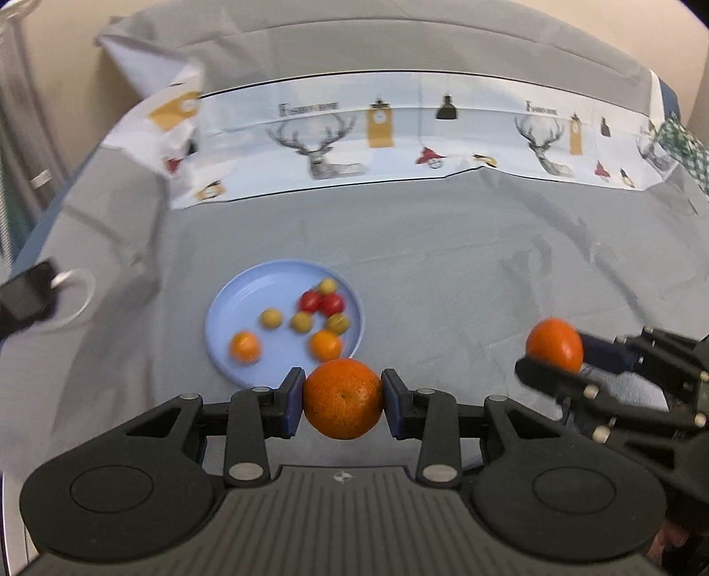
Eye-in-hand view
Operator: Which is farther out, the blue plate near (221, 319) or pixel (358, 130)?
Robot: pixel (358, 130)
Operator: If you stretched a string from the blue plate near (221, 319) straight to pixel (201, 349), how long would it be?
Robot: about 4.7 centimetres
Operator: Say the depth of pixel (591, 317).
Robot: about 42.4 centimetres
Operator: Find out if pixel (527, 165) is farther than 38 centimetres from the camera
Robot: yep
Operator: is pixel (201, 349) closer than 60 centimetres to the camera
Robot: yep
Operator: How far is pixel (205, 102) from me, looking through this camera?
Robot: about 54.7 centimetres
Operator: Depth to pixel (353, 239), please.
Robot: about 52.4 centimetres
